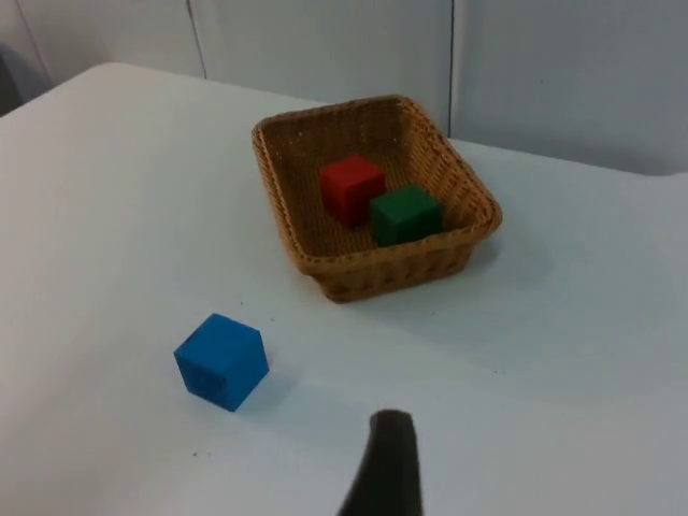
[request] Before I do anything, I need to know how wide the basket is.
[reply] Edge to edge, the basket spans 19.4 cm.
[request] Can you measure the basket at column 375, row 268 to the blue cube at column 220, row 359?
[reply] Measured point to point, the basket and the blue cube are 15.4 cm apart.
